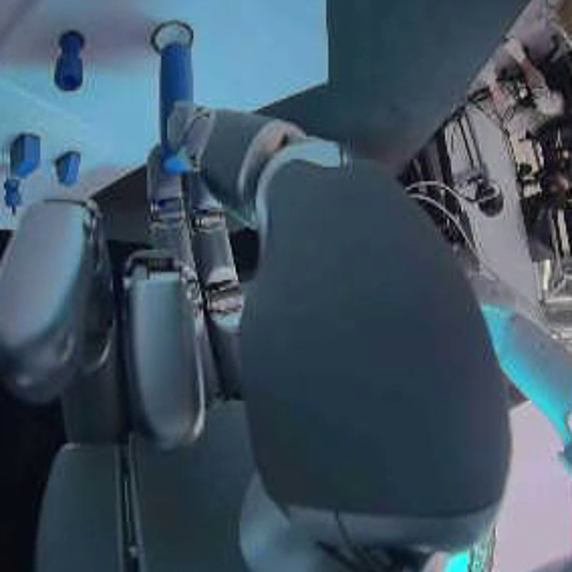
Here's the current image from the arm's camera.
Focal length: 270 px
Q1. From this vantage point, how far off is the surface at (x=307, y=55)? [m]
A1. About 0.161 metres from the camera.

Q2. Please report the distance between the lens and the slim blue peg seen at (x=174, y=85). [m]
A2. 0.105 metres or so.

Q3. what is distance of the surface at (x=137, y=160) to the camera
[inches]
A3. 8.5 inches or so.

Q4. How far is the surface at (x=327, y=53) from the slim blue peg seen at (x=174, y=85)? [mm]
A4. That's roughly 118 millimetres.

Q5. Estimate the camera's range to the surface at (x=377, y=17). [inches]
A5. 5.5 inches or so.

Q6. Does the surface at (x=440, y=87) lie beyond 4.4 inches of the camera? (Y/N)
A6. Y

